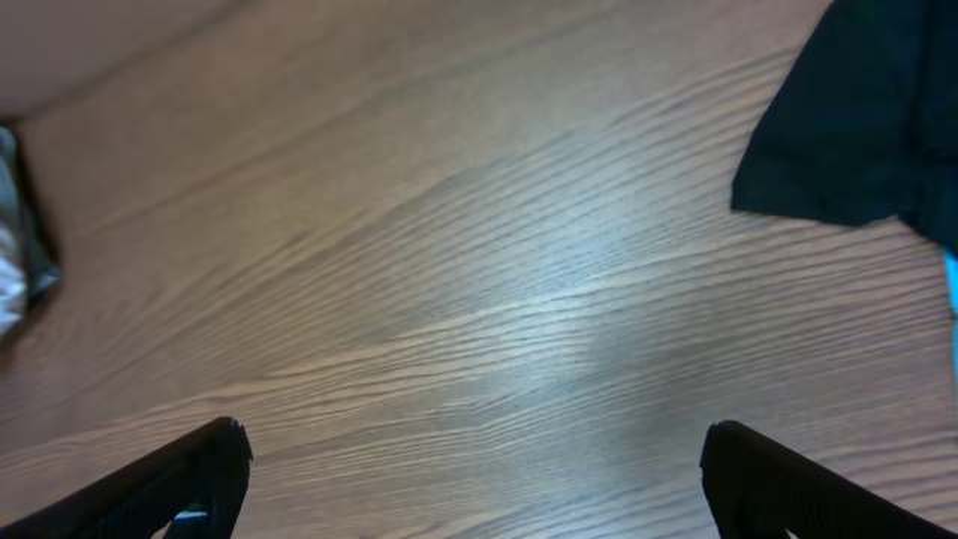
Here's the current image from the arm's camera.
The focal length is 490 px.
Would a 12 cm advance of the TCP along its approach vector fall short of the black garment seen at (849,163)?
yep

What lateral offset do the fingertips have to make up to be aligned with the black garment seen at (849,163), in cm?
right: 25.9 cm

